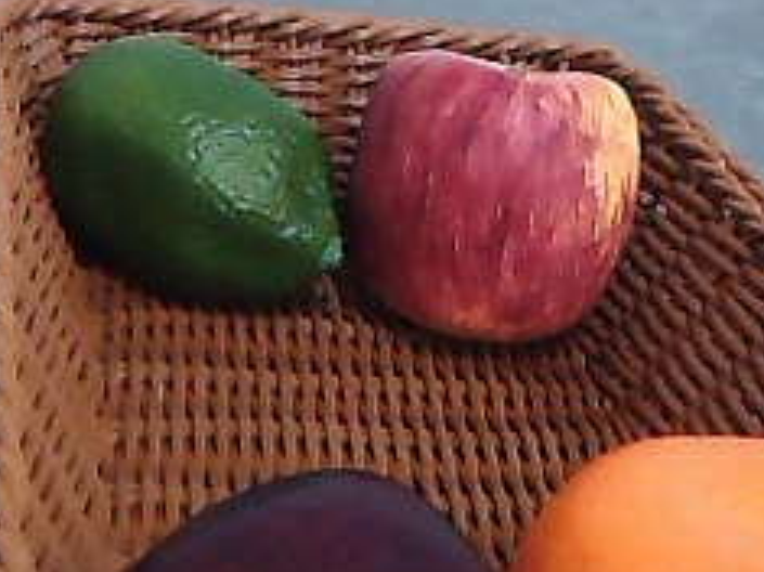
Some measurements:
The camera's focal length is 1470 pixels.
Question: Is the green fruit at (186, 173) less broad than 1 in? Answer yes or no.
Answer: no

Question: Along the camera's axes, how far is it from the green fruit at (186, 173) to the basket at (105, 407) in each of left/right, up/down and forward/back? Report lengths in inches. No need to be exact.
Answer: 1 in to the left, then 2 in down, then 1 in back

